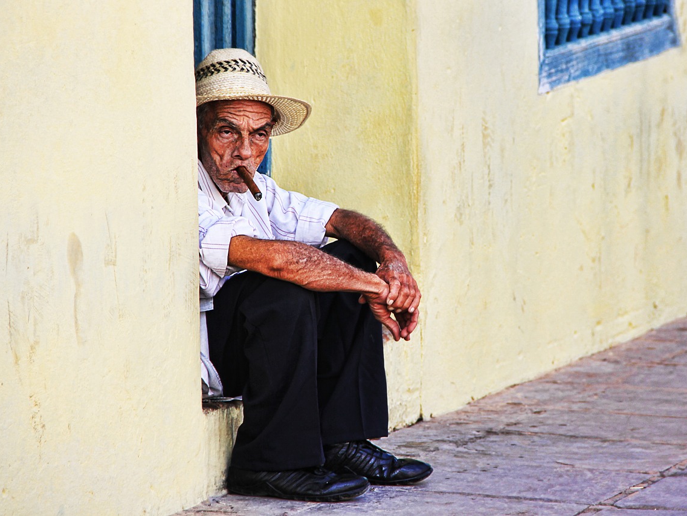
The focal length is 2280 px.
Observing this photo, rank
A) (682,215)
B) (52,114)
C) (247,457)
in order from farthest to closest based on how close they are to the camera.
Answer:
(682,215) → (247,457) → (52,114)

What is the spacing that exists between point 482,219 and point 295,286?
291cm

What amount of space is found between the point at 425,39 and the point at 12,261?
11.3 ft

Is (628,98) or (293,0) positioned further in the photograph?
(628,98)

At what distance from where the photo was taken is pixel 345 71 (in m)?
8.73

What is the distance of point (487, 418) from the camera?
349 inches

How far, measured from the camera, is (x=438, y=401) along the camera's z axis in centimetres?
900

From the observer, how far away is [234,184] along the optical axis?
23.9ft

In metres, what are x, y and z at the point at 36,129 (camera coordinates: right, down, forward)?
(-0.74, -0.31, 5.51)

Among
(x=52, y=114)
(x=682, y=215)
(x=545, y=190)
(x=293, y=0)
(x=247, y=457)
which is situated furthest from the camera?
(x=682, y=215)

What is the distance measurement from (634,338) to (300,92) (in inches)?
150

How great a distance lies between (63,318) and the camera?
5.72 meters

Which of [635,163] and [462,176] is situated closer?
[462,176]

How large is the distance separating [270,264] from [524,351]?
3698 mm

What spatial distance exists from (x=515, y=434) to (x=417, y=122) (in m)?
1.21

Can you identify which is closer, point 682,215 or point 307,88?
point 307,88

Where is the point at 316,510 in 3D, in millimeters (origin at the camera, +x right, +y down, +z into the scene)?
(-77, 720, 6508)

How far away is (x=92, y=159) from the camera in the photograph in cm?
585

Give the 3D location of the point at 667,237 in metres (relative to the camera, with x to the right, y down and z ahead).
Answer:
(1.80, -0.11, 12.70)

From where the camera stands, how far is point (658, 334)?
40.3ft

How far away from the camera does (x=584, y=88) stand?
35.9ft

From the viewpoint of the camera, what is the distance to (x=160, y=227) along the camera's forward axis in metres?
6.34

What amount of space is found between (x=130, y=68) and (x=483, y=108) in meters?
3.46
